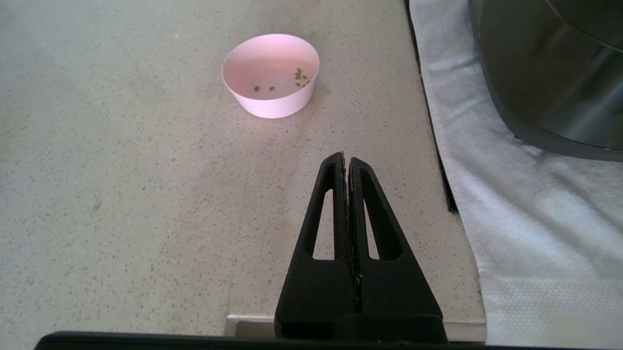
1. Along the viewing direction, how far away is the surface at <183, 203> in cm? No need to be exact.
33 cm
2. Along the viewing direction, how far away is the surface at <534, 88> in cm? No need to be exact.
27 cm
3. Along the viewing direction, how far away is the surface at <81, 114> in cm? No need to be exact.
40 cm
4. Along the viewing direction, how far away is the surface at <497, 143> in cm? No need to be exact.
35 cm
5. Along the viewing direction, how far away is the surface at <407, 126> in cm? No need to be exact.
38 cm
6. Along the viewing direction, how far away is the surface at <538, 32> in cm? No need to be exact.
24 cm
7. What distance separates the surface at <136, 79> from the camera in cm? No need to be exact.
43 cm
